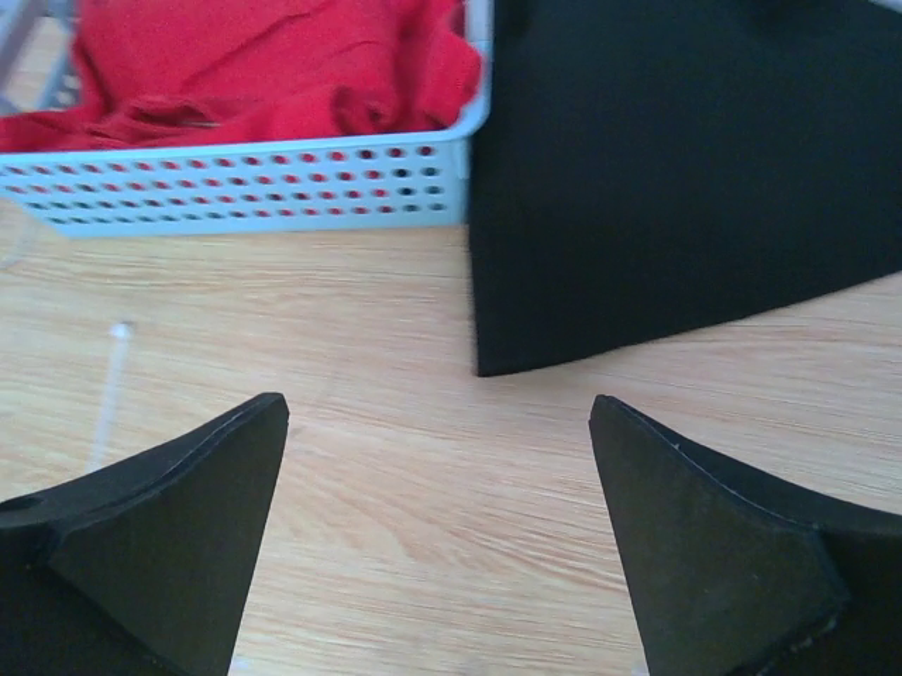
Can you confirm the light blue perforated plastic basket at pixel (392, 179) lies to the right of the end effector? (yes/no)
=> No
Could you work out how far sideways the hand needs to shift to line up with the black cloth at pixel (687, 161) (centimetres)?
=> 13.2 cm right
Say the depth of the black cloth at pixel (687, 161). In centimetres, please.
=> 29.9 cm
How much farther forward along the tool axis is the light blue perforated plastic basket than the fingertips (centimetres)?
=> 16.8 cm
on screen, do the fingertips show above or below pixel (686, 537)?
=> Above
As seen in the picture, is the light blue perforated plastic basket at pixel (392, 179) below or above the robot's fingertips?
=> Above
